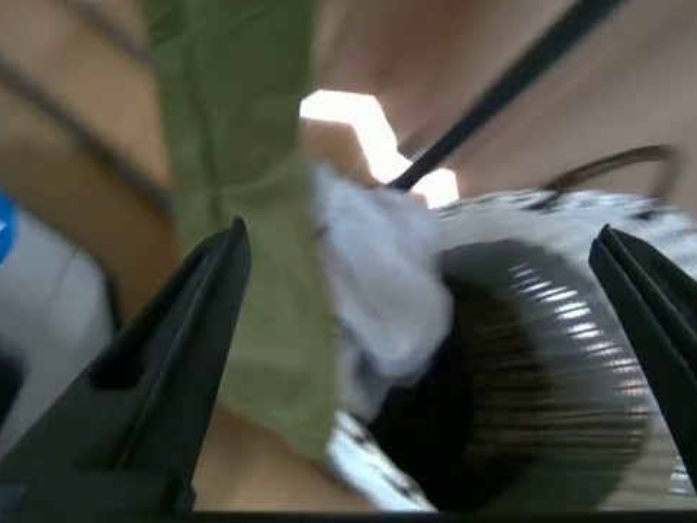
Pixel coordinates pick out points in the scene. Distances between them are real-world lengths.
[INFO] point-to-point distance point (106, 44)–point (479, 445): 0.843 metres
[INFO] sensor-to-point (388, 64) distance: 0.773 metres
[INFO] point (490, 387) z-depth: 0.765 metres
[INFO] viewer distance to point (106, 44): 0.733 metres
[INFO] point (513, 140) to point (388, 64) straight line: 0.239 metres
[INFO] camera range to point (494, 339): 0.767 metres
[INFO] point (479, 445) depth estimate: 0.746 metres
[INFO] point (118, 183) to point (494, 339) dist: 0.618 metres
